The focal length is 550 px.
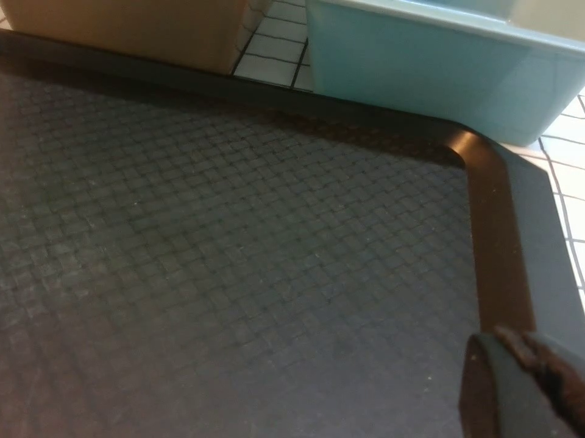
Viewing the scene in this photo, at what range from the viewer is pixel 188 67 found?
383mm

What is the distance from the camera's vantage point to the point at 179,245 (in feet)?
0.917

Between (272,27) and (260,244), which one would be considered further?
(272,27)

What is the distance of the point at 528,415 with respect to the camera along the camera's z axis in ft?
0.279

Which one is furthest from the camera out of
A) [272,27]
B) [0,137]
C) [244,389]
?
[272,27]

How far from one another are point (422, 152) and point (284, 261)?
13.7cm

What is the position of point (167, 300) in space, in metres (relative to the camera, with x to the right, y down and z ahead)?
(-0.058, 0.038, 0.255)

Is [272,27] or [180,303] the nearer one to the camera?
[180,303]

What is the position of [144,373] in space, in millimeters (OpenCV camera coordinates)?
(-61, 64, 228)

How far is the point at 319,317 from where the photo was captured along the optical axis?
0.257 metres

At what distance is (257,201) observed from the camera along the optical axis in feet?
1.015

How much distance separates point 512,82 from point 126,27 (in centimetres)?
25.0

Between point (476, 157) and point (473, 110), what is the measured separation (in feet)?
0.109

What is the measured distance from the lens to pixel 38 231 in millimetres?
276

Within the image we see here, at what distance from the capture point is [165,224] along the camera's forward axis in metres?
0.289

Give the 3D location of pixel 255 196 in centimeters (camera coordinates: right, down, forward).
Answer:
(-2.1, -1.3, 31.2)

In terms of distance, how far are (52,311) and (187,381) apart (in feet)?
0.231

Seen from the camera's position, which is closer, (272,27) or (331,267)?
(331,267)

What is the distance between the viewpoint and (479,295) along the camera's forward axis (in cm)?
27.6

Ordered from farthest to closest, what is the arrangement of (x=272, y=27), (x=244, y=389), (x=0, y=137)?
(x=272, y=27)
(x=0, y=137)
(x=244, y=389)

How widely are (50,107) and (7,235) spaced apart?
0.108m

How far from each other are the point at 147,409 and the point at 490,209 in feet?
0.692

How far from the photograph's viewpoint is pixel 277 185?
0.320 metres
